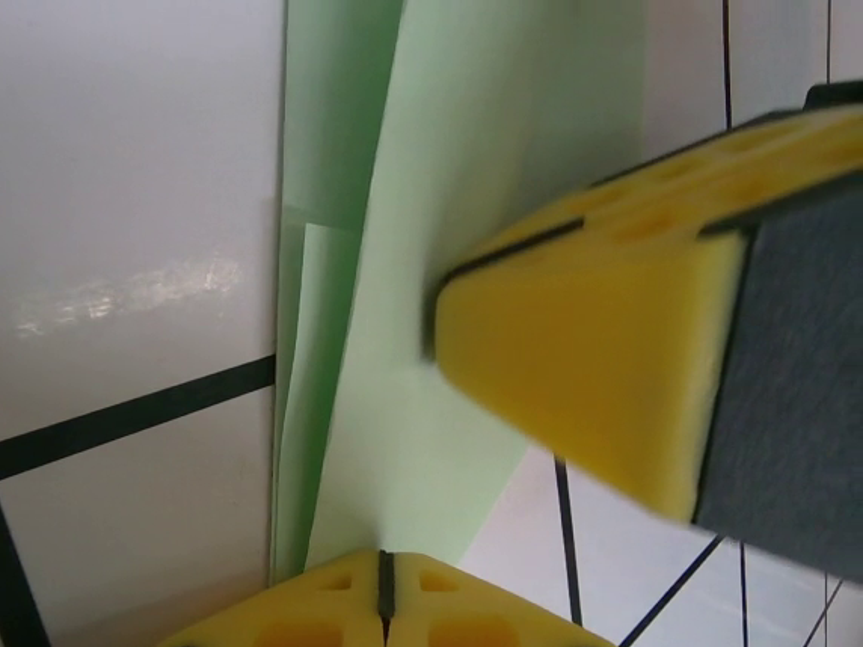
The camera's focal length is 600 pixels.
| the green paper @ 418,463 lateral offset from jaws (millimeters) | right 5 |
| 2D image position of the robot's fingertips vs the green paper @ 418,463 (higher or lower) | lower |
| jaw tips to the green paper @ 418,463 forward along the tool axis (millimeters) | 14 |
